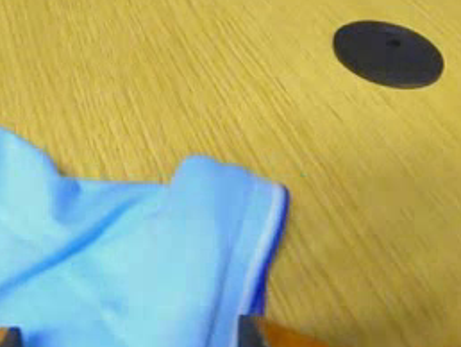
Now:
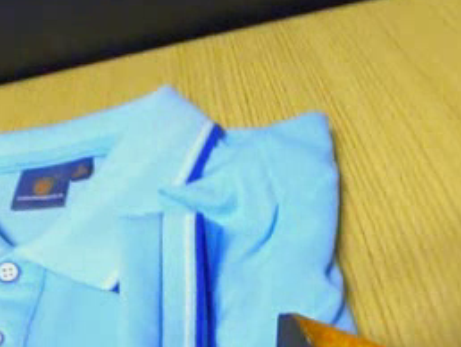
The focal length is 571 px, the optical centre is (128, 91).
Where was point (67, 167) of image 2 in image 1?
out of view
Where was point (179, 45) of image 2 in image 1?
out of view
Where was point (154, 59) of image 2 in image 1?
out of view
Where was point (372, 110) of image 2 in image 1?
out of view
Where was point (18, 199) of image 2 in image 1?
out of view
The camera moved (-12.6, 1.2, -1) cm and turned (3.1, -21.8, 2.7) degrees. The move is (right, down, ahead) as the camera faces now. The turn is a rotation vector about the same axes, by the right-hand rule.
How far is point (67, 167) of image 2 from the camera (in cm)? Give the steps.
Match in image 1: out of view, so can't triangulate
Estimated depth: about 28.2 cm
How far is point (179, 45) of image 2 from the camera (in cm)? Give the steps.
Match in image 1: out of view, so can't triangulate
Estimated depth: about 35.3 cm
